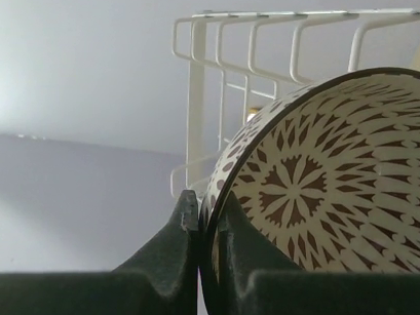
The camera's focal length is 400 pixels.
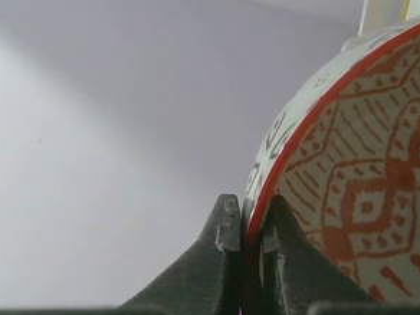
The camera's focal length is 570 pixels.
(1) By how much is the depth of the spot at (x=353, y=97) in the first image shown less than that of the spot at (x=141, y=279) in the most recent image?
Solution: 692 millimeters
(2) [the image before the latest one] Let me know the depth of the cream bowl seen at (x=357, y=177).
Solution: 170 millimeters
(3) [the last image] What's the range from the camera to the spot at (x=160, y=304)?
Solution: 80 millimeters
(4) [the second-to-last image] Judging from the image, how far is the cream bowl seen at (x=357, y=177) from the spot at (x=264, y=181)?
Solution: 41 millimeters
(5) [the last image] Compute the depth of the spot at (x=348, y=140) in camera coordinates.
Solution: 164 millimeters
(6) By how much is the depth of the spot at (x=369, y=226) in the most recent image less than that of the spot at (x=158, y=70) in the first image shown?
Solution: 406 millimeters
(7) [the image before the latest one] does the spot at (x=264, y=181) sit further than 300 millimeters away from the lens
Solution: No
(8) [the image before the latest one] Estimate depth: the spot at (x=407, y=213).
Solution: 167 millimeters
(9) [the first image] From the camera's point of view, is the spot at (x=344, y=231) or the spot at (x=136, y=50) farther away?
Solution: The spot at (x=136, y=50)
